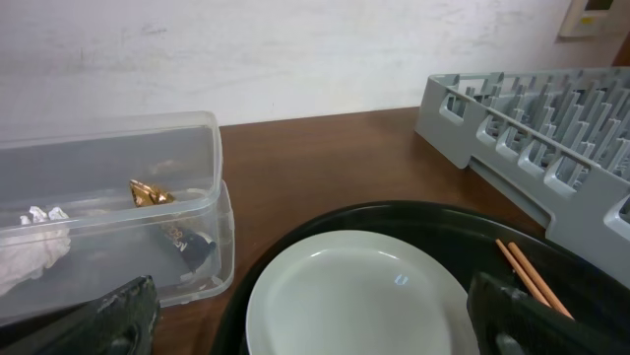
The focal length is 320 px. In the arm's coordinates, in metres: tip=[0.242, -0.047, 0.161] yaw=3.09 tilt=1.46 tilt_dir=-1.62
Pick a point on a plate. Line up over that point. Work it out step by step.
Plate: at (359, 295)
Spot straight below the gripper: below the picture
Offset right in the picture ≈ 0.046 m
Offset up in the picture ≈ 0.130 m
Picture right, in the arm's axes = (cos(yaw), sin(yaw)) = (cos(3.09), sin(3.09)) = (-0.999, 0.052)
Picture up, in the arm's axes = (-sin(yaw), cos(yaw)) = (-0.052, -0.999)
Move = offset right * picture right + offset up * picture up = 0.046 * (-0.999, 0.052) + 0.130 * (-0.052, -0.999) = (-0.053, -0.127) m
New position = tip + move = (0.242, -0.047) + (-0.053, -0.127) = (0.189, -0.174) m
Distance to move = sqrt((-0.053)^2 + (-0.127)^2) = 0.138 m
Lined up before moving (within 0.02 m)? 0.138 >= 0.02, so no
